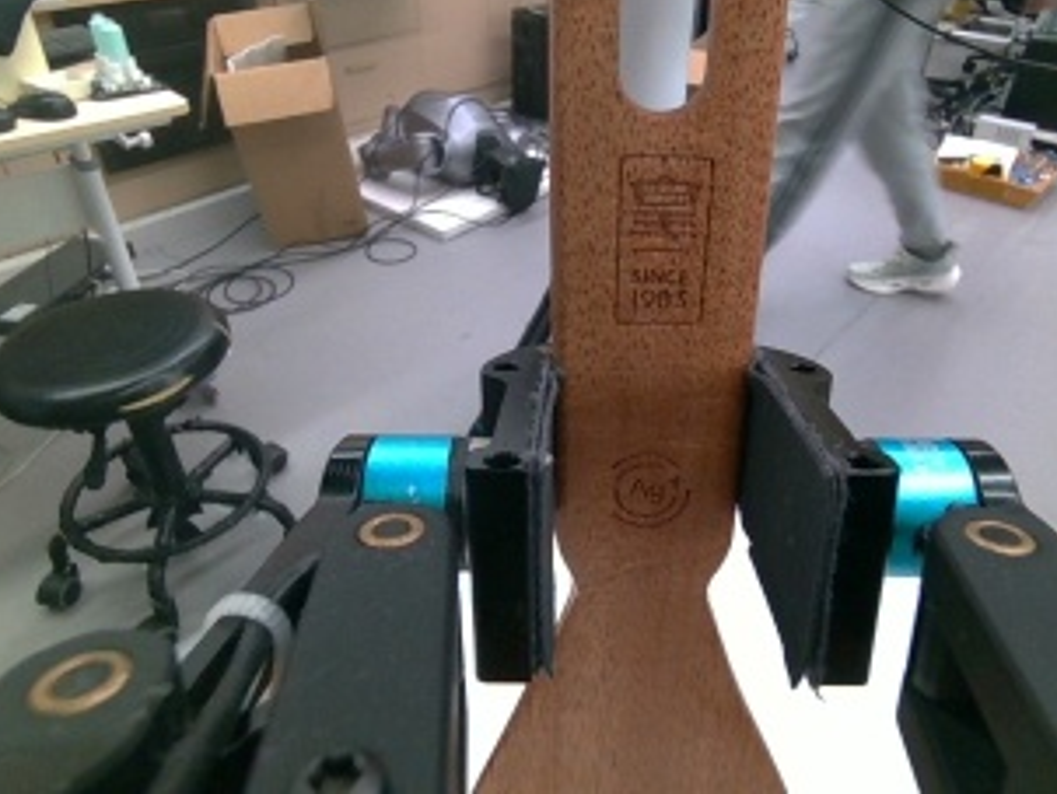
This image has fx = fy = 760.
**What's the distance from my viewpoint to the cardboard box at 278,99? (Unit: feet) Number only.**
6.2

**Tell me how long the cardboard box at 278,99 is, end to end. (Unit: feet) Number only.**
2.2

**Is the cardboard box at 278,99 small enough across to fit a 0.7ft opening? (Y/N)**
N

